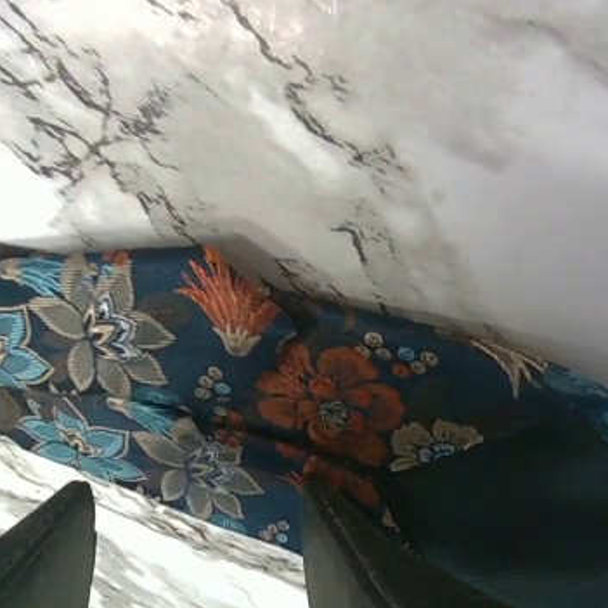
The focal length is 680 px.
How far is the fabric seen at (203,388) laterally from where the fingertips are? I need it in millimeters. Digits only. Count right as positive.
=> 2
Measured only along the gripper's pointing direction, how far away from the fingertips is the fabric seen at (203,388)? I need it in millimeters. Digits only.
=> 12
